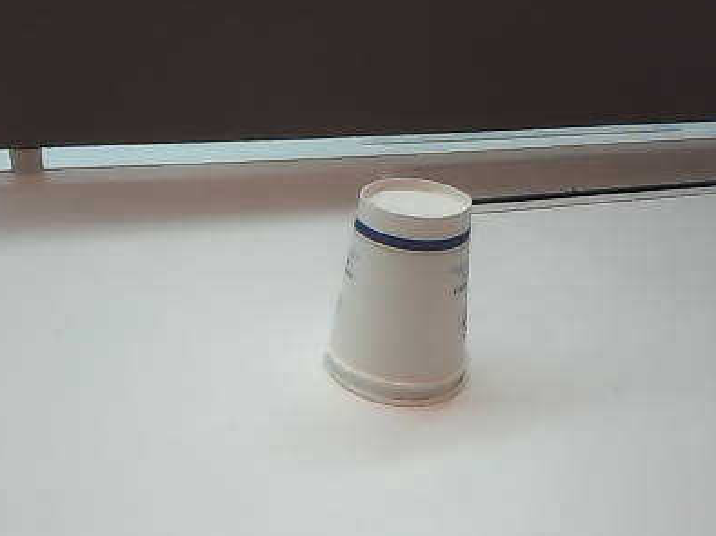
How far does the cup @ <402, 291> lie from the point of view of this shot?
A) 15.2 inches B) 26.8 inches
A
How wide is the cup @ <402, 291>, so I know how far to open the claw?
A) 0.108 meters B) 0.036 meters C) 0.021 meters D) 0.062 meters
D
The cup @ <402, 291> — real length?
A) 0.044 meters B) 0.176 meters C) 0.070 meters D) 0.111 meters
D
